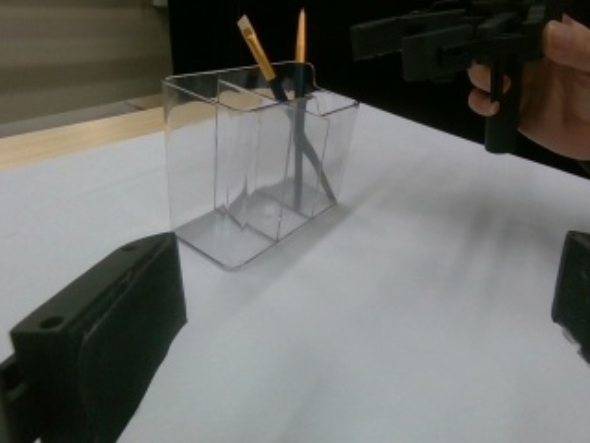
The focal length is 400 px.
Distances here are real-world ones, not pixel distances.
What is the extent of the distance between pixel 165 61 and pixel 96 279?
1904 mm

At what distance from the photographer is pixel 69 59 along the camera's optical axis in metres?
1.440

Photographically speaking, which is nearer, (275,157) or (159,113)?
(275,157)

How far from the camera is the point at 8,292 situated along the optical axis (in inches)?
8.46

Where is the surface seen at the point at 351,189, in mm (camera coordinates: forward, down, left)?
(358, -29, -51)

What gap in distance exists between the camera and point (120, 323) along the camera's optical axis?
0.072m

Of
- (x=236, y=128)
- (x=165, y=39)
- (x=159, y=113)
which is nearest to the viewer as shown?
(x=236, y=128)

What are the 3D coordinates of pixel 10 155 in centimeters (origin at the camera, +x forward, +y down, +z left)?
(37.2, -5.8, 25.0)

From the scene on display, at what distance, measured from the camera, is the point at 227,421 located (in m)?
0.169

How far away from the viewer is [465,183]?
1.306ft

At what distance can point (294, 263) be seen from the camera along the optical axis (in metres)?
0.262

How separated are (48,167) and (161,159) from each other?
0.082m

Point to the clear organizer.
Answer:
(255, 167)

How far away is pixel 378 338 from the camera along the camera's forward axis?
8.49 inches

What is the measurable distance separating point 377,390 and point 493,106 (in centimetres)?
20.1

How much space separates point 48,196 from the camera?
11.42 inches

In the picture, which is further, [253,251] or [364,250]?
[364,250]

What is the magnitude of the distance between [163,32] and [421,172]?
1646 mm
